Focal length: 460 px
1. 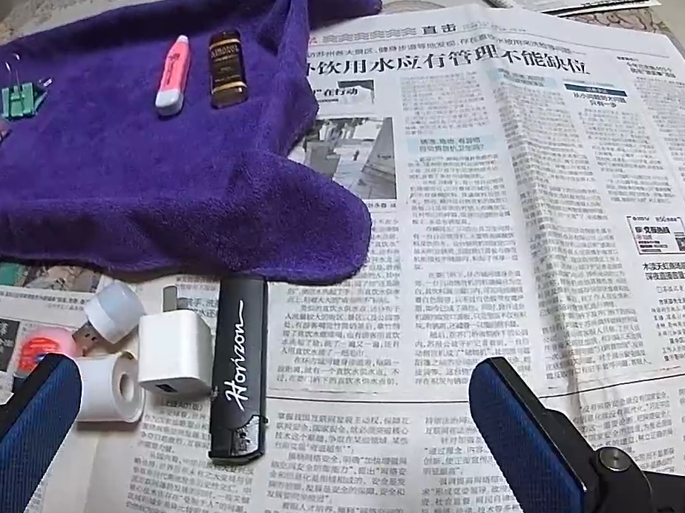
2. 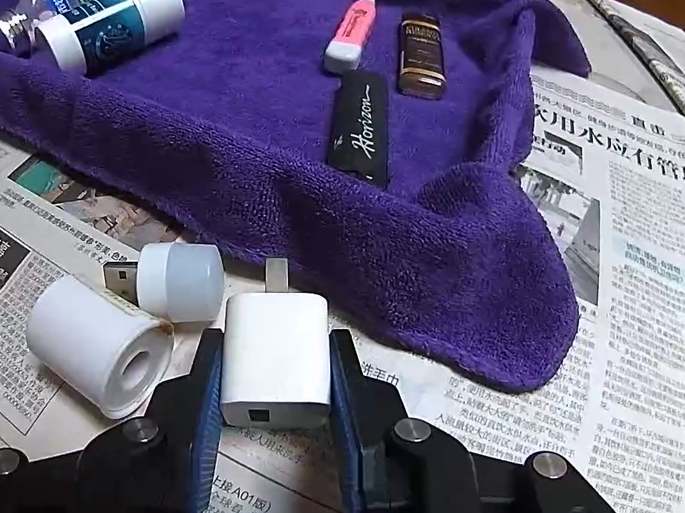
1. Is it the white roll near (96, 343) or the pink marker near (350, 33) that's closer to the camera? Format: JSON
{"result": "white roll"}
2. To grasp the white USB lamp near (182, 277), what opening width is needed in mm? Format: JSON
{"result_mm": 21}
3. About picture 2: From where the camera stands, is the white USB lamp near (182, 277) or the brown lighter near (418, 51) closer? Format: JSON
{"result": "white USB lamp"}
